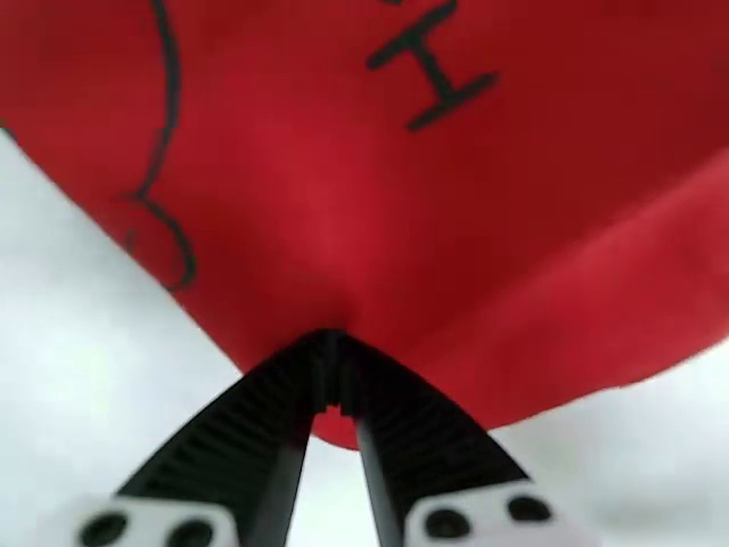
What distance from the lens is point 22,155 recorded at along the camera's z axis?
0.125m

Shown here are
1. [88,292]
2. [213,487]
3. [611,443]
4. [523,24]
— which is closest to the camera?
[213,487]

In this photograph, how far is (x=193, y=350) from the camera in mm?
156

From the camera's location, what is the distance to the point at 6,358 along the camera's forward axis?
0.516 feet

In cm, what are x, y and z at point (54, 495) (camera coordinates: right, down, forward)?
(-11.7, 8.3, 19.3)

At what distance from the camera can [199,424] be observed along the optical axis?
3.73 inches

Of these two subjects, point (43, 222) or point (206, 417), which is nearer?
point (206, 417)

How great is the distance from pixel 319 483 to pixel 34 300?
0.112 metres

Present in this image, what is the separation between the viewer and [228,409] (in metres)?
0.099

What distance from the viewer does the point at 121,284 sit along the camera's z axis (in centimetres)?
14.4

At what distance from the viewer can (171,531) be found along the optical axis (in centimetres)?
7.0

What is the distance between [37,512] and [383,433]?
179mm

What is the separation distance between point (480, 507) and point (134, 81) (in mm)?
109

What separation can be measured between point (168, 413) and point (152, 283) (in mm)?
51

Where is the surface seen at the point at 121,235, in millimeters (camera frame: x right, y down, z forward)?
(-63, -10, 134)

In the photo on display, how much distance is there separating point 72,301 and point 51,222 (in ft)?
0.081

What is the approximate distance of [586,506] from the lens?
19.7cm

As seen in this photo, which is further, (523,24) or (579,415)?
(579,415)

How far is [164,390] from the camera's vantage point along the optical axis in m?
0.165

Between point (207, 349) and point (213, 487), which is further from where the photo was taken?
point (207, 349)

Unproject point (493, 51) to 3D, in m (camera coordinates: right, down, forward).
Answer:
(0.029, -0.049, 0.116)

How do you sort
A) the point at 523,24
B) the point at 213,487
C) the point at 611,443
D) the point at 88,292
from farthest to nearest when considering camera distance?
the point at 611,443 > the point at 88,292 > the point at 523,24 > the point at 213,487

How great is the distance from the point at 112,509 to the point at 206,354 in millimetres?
86
